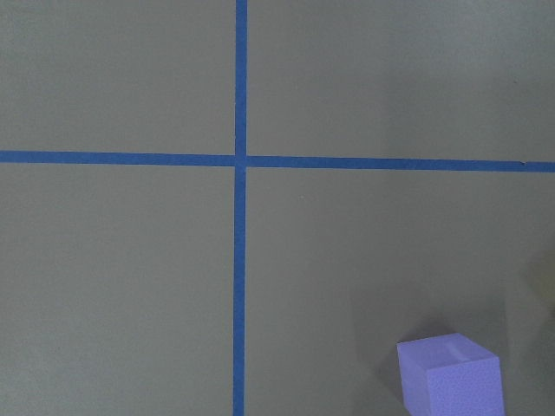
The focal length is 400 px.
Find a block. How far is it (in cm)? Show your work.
Location: (449, 374)
Opposite edges: (401, 382), (499, 372)
Size in pixels = sqrt((499 - 401)^2 + (382 - 372)^2) = 99 px
Actual size ≈ 8.1 cm
Depth = focal length * actual size / size in pixels = 400 * 8.1 / 99 = 32.7 cm
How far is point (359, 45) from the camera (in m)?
0.364
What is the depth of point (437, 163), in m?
0.372
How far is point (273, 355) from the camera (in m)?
0.362
